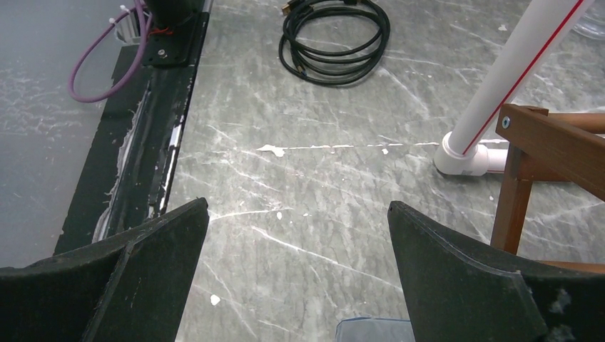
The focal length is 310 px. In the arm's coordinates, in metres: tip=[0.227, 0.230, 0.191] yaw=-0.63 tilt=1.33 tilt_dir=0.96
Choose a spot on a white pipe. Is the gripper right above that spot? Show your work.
White pipe: at (551, 16)
Going straight down, the gripper lands at: (319, 267)
Offset right in the image ≈ 0.134 m
Offset up in the image ≈ 0.094 m
Image right, in the arm's axes = (cos(yaw), sin(yaw)) = (cos(-0.63), sin(-0.63)) = (0.808, -0.589)
Image up, in the arm's axes = (-sin(yaw), cos(yaw)) = (0.589, 0.808)
Move = offset right * image right + offset up * image up = 0.134 * (0.808, -0.589) + 0.094 * (0.589, 0.808) = (0.164, -0.003) m
Target = tip + move = (0.227, 0.230) + (0.164, -0.003) = (0.391, 0.227) m
Length of the move = sqrt(0.164^2 + (-0.003)^2) = 0.164 m
Lined up (within 0.02 m)? 0.164 >= 0.02, so no
